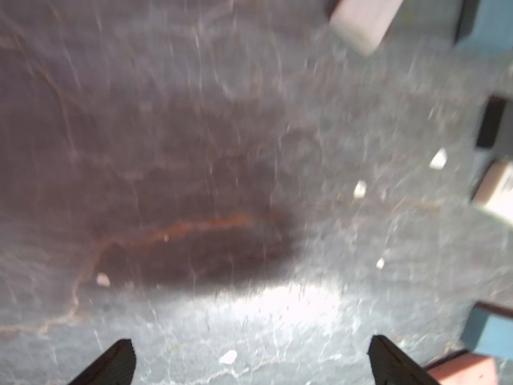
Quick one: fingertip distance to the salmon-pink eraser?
About 15.3cm from the salmon-pink eraser.
